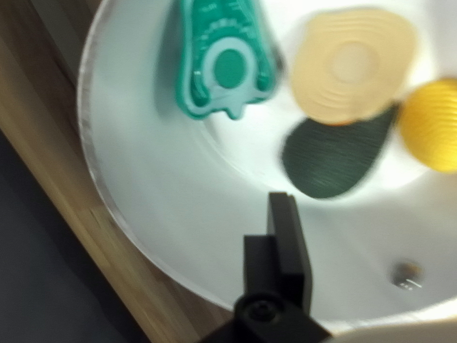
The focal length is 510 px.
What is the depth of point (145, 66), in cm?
21.4
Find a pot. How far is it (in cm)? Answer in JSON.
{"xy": [349, 251], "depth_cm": 26.4}
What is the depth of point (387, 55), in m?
0.23
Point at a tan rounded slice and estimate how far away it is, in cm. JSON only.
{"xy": [351, 63], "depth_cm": 23.6}
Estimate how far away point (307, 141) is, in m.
0.26
